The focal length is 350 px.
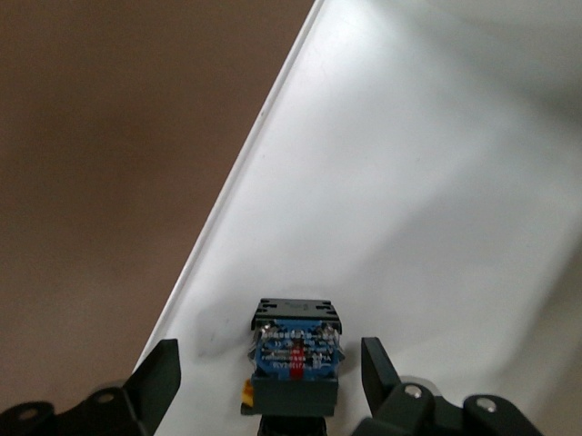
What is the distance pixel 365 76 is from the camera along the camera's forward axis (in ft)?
0.557

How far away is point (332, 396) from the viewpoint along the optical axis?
14.4 centimetres

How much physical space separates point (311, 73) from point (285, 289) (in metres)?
0.107

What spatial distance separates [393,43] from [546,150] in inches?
3.63

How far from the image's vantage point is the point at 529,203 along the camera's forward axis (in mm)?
174

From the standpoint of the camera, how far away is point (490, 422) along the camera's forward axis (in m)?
0.092

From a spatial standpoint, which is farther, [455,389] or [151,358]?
[455,389]

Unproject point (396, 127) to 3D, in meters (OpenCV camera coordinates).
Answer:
(0.050, -0.045, 0.172)

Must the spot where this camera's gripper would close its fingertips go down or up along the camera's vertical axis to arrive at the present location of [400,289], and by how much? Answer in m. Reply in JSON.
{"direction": "up", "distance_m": 0.025}

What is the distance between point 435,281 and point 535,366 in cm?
6.8

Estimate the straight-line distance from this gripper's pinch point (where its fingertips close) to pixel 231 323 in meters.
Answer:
0.026

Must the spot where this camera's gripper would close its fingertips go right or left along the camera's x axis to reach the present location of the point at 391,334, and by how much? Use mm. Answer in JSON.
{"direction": "right", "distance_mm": 61}

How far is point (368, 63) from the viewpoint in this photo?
169 millimetres

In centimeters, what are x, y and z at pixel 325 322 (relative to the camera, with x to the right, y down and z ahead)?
(1.3, 4.4, 14.8)

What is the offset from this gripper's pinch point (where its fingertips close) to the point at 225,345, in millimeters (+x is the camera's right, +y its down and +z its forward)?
(-24, 5, 16)

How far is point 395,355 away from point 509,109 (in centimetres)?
13.5

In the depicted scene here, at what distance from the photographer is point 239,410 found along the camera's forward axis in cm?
18.0

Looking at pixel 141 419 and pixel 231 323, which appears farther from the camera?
pixel 231 323

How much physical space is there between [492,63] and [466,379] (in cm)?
15.7

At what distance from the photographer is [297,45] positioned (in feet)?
0.556

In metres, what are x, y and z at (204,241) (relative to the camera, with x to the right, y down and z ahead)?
(-0.045, 0.011, 0.176)

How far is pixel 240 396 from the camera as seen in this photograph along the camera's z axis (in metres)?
0.179

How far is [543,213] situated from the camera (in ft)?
0.570

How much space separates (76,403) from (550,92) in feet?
1.456

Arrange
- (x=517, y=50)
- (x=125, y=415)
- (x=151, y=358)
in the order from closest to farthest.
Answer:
1. (x=125, y=415)
2. (x=151, y=358)
3. (x=517, y=50)

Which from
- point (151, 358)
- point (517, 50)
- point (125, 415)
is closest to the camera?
point (125, 415)

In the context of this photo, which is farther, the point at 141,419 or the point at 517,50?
the point at 517,50
